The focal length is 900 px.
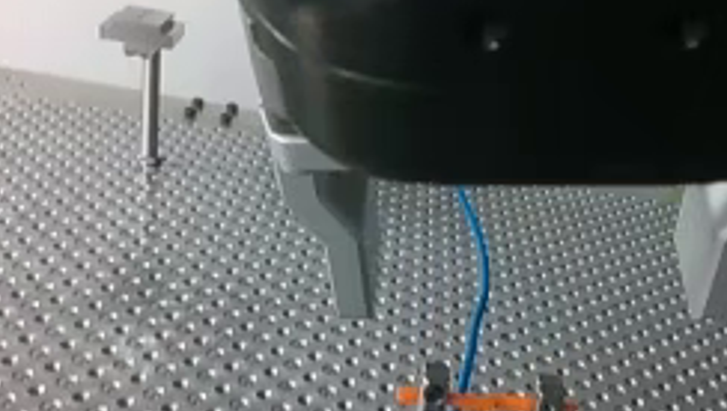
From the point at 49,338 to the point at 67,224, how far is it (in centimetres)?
13.3

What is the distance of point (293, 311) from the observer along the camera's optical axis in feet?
1.733

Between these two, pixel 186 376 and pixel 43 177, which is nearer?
pixel 186 376

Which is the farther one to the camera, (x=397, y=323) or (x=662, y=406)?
(x=397, y=323)

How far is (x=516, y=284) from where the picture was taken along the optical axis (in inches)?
23.41

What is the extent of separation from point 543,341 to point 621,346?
0.163ft

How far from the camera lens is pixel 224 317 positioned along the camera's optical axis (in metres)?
0.514

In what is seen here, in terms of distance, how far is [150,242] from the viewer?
583 mm

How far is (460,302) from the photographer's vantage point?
22.20 inches

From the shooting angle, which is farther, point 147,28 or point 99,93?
point 99,93

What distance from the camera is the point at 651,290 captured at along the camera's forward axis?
615 mm

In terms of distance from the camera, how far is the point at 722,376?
521 millimetres

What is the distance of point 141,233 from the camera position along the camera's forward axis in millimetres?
593

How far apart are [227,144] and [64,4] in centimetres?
66.4

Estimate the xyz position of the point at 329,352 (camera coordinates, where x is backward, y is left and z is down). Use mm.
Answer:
(-491, 19, 80)

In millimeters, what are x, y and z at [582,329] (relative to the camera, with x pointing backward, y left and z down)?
(-552, -136, 77)

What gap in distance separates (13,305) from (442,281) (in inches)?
9.83

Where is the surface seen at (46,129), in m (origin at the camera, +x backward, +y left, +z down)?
(-0.729, 0.240, -0.057)

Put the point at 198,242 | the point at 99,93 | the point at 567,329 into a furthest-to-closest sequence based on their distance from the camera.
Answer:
the point at 99,93
the point at 198,242
the point at 567,329

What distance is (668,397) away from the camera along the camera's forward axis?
491mm

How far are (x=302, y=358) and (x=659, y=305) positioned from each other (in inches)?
10.18

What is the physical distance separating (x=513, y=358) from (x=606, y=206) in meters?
0.277

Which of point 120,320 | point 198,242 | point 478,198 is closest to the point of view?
point 120,320
